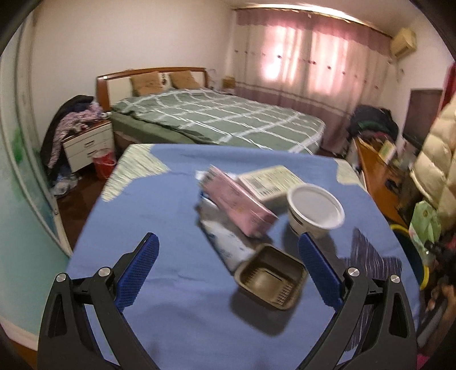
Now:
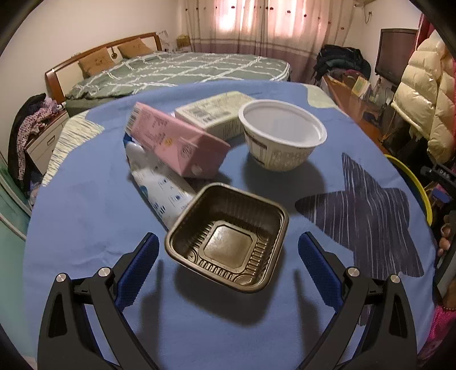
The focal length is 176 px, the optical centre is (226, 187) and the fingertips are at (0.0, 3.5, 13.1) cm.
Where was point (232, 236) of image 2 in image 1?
[270, 279]
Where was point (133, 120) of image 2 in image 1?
[209, 180]
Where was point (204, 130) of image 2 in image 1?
[264, 205]
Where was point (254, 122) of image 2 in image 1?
[297, 204]
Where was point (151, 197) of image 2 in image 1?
[220, 244]
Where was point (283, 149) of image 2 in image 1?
[313, 228]
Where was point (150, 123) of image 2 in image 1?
[226, 190]
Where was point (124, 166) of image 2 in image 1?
[192, 212]
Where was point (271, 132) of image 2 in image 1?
[307, 214]
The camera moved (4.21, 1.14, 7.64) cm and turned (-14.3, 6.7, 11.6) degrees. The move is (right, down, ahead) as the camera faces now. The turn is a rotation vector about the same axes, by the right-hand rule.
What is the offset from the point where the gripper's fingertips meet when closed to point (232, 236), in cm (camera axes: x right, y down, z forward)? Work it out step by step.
In image 1: (270, 279)
Lens distortion: too large to triangulate
Depth: about 13.2 cm
Right of the camera = (x - centre x) * depth / focal length = (232 - 226) * 13.2 / 176 = 0.4 cm
Down from the camera = (y - centre y) * depth / focal length = (236 - 187) * 13.2 / 176 = 3.7 cm
Offset = (right, down, depth) - fingertips = (0.4, 3.7, 13.2) - (0.0, 3.5, 13.1) = (0.4, 0.2, 0.1) cm
Would closing now pinch that exact spot? yes
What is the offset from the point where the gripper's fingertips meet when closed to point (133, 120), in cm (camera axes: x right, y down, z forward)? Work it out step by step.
In image 1: (209, 180)
Lens distortion: too large to triangulate
Depth: about 17.0 cm
Right of the camera: about -10.6 cm
Down from the camera: about -7.7 cm
Offset = (right, down, depth) - fingertips = (-10.6, -7.7, 17.0) - (0.0, 3.5, 13.1) = (-10.6, -11.2, 3.9) cm
Would closing now pinch that exact spot? no
